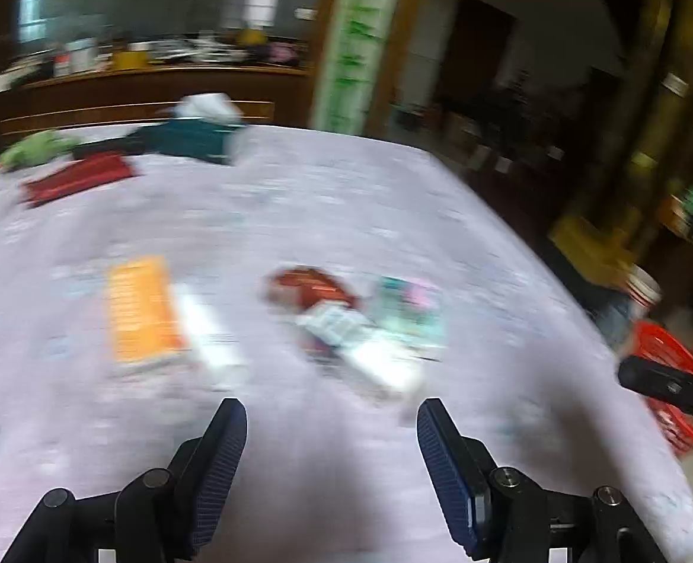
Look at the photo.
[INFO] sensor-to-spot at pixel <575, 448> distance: 0.239 metres.
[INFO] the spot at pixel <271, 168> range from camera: 0.535 metres.
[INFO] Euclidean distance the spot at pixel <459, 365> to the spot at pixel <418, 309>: 0.059 metres.
